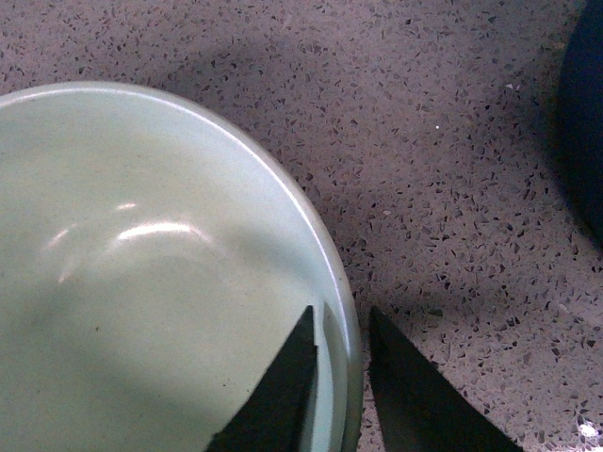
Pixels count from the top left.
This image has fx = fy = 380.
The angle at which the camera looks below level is 81 deg.
